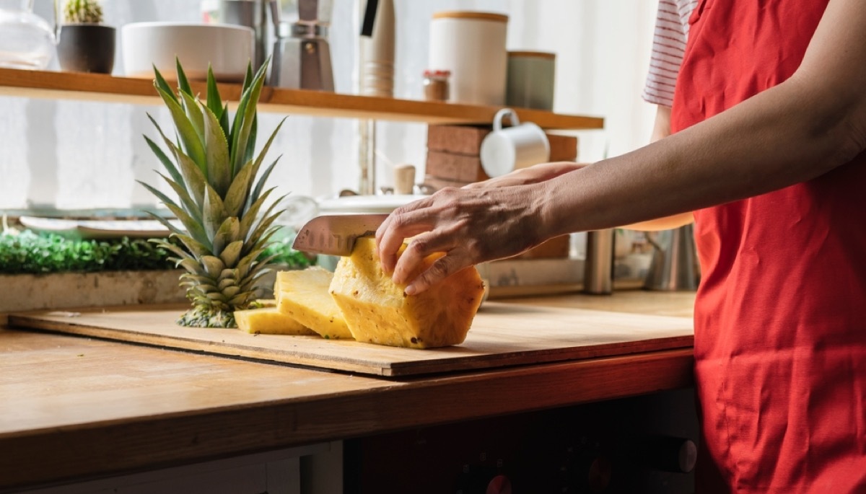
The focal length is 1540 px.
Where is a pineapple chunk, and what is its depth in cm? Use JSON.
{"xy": [402, 310], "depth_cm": 127.4}
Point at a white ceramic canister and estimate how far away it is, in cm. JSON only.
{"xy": [471, 55], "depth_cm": 195.1}
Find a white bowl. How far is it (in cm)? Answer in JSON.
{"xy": [187, 50], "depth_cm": 163.9}
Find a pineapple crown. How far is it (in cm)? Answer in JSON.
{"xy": [216, 192], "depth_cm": 145.6}
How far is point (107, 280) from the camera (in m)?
1.658
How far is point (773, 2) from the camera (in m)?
1.259
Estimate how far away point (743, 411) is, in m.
1.281
